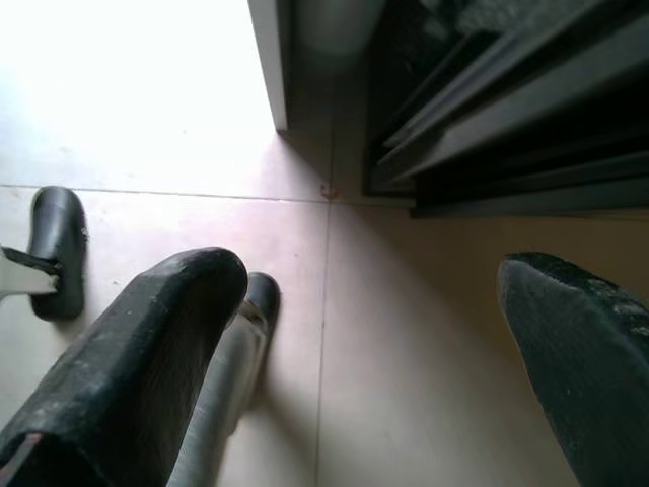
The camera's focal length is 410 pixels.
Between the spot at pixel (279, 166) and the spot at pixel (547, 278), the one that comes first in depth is the spot at pixel (547, 278).
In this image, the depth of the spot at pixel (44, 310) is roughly 24 inches.
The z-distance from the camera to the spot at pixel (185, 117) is 25 inches.
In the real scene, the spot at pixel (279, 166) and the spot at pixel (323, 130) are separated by 4 inches, point to point.
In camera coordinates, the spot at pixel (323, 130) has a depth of 25 inches.
